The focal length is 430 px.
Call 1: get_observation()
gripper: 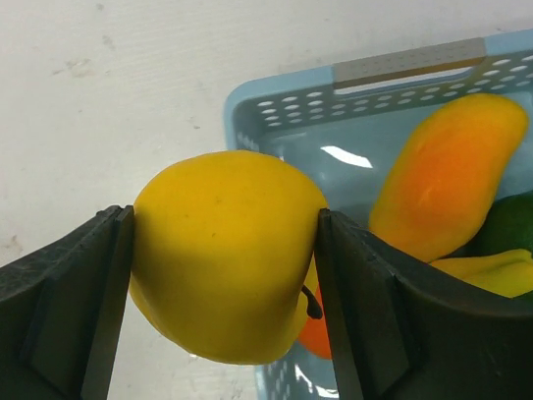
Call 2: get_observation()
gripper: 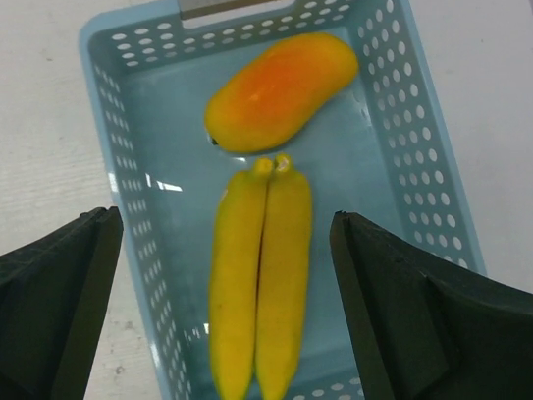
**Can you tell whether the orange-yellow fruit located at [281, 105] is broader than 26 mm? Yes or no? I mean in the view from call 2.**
Yes

